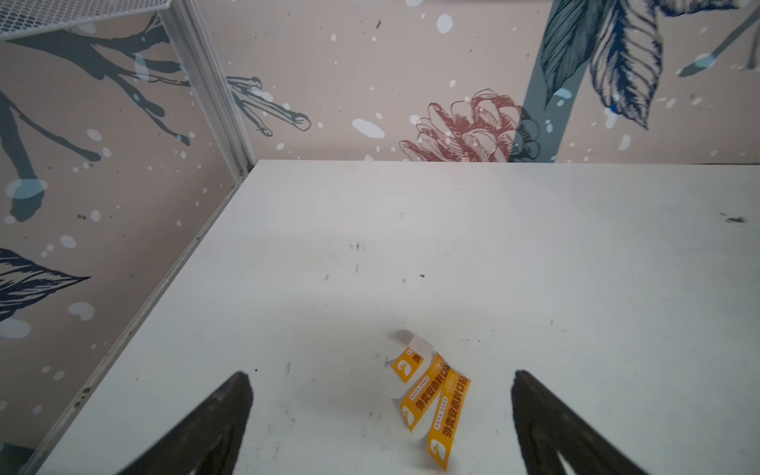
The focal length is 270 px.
### how much further forward from fingertips to the orange label seen at column 420, row 398
Measure in cm. Digits only.
9.1

### Which horizontal and vertical shift centers the end effector on the orange label seen at column 420, row 398, in cm? Digits only. Count right and down as positive.
+3.9, +14.8

